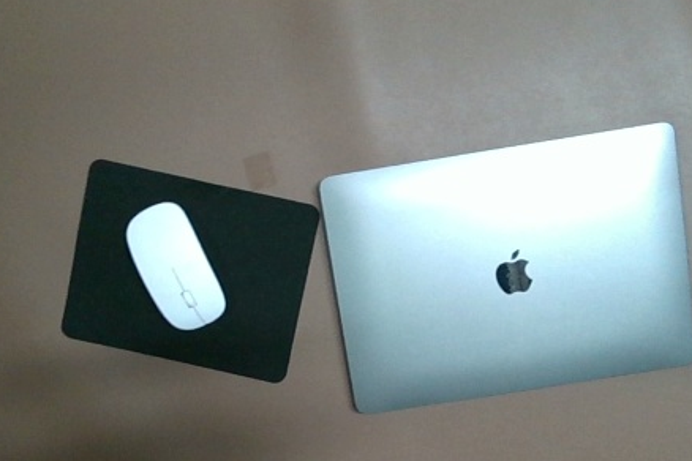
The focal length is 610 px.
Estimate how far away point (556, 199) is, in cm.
52.0
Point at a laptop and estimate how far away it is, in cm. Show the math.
Pixel: (520, 269)
Endpoints: (337, 297), (684, 242)
Size in pixels = √((684 - 337)² + (297 - 242)²) = 351 px
Actual size ≈ 30.1 cm
Distance = focal length · actual size / size in pixels = 610 · 30.1 / 351 = 52.3 cm
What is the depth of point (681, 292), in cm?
52.6
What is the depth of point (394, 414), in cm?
54.9
